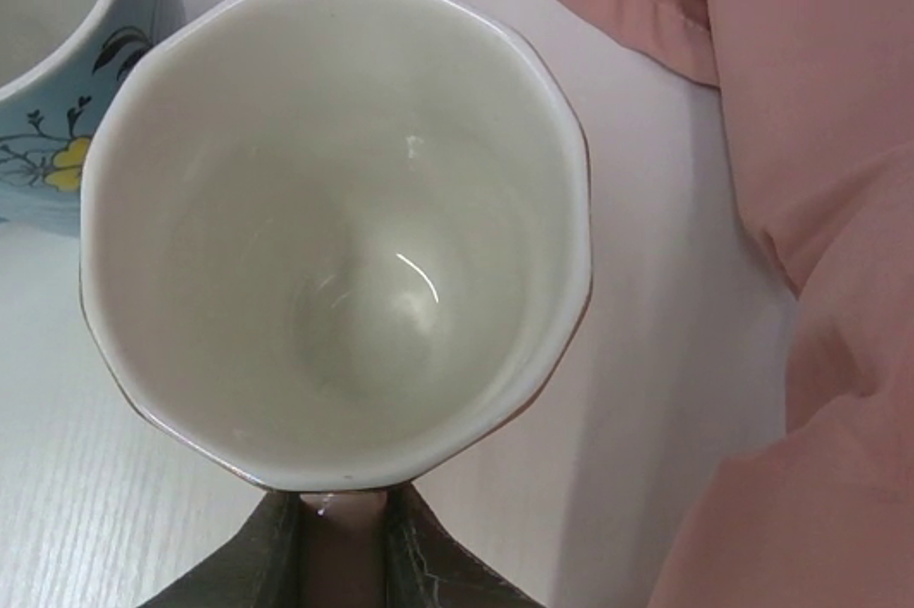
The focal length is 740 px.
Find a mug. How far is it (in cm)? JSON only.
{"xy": [337, 267], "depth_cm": 15.5}
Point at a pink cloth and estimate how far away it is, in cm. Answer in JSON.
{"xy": [899, 517], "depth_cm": 13.6}
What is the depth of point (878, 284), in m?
0.15
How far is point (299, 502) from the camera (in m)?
0.12
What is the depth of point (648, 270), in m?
0.23
